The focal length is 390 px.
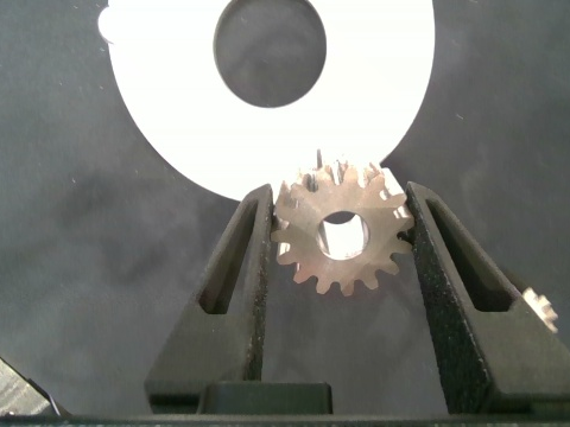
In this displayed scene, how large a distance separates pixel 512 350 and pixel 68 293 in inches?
8.57

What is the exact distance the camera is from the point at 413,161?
183 millimetres

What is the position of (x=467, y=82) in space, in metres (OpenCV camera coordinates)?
(0.083, -0.060, 0.171)

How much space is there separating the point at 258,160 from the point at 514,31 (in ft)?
0.42

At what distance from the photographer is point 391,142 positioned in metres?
0.18

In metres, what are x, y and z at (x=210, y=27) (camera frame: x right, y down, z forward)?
(-0.032, -0.080, 0.167)

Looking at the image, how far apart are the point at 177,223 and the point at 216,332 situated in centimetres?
13.5

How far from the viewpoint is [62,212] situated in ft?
0.66

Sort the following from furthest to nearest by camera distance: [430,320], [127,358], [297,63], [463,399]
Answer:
[127,358] → [297,63] → [430,320] → [463,399]

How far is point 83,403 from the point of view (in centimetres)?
23.6

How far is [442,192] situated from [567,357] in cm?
13.0

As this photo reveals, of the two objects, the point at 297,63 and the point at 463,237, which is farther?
the point at 297,63

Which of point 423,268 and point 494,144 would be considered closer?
point 423,268

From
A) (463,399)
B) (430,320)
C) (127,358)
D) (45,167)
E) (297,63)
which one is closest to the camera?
(463,399)

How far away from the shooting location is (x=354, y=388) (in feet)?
0.73

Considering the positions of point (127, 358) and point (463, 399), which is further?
point (127, 358)

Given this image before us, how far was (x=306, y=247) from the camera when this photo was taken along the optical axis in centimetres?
11.1

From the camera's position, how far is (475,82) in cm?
17.0

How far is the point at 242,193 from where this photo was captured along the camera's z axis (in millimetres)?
189

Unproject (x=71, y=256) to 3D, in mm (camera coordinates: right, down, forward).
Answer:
(-112, 23, 208)

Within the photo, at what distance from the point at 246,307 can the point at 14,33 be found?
0.593 ft

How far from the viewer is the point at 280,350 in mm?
218

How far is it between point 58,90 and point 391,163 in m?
0.16
